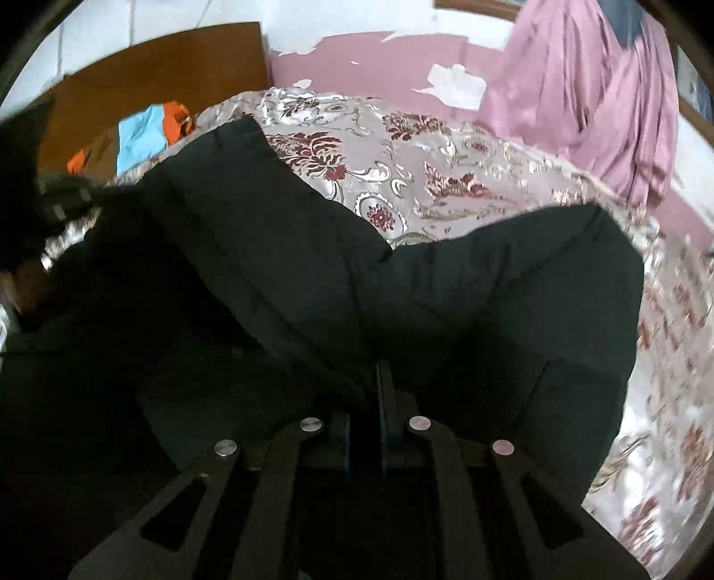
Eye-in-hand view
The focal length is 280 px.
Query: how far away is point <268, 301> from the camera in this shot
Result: 14.2 centimeters.
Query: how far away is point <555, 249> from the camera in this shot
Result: 12.9 centimeters.
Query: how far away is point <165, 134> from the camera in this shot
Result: 61.8 centimeters.
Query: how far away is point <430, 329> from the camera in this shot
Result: 14.0 centimeters.
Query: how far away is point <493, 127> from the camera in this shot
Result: 69.3 centimeters.
